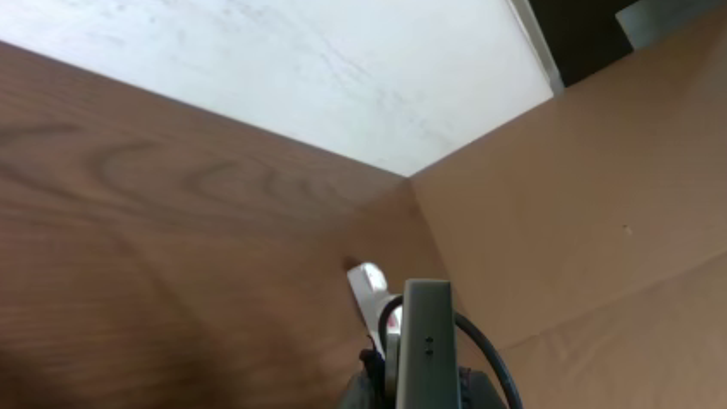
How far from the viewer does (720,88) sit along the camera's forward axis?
0.943 m

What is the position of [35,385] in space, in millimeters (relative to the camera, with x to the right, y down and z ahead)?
(-199, 111, 367)

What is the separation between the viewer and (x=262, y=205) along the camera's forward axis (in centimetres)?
68.5

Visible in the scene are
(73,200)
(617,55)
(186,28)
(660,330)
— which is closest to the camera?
(73,200)

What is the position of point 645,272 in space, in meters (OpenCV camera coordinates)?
(0.525, 0.127, 0.983)

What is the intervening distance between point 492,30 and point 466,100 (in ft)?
0.679

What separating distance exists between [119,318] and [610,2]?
3.088ft

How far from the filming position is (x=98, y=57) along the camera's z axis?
0.531 metres

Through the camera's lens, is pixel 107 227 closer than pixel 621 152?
Yes

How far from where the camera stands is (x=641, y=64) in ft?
3.334

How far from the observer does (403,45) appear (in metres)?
0.697

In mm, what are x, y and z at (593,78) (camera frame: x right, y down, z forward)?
(456, -251, 1058)

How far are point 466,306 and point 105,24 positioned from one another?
867 mm

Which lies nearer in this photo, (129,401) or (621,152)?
(129,401)

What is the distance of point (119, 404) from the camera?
40.7 cm

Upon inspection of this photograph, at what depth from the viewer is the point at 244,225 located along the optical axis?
2.088 ft

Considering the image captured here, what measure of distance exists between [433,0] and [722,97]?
2.135ft

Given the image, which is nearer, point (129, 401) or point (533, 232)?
point (129, 401)

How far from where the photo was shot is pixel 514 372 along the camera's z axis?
1.093 m

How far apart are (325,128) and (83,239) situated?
447 mm

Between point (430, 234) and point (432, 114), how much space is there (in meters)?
0.337

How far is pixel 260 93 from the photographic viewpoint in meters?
0.684

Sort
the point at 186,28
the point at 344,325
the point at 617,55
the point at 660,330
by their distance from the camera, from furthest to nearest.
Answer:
the point at 617,55, the point at 660,330, the point at 344,325, the point at 186,28
